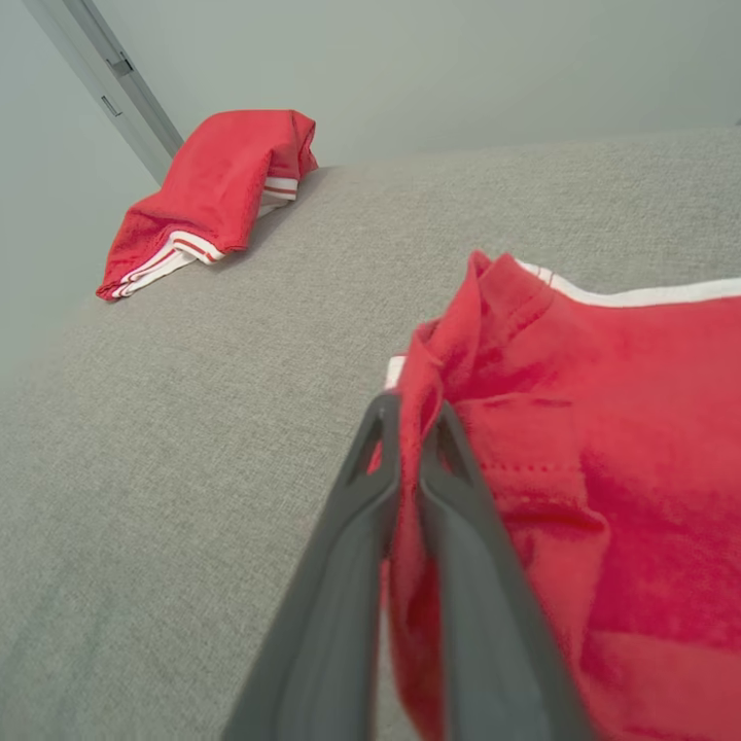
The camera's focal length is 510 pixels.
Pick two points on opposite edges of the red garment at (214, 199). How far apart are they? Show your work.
Real size ≈ 21.1 cm
Edges: (143, 285), (290, 110)
Apparent size = √((290 − 143)² + (285 − 110)²) = 229 px
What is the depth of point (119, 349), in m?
0.38
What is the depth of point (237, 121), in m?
0.49
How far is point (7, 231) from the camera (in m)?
0.78
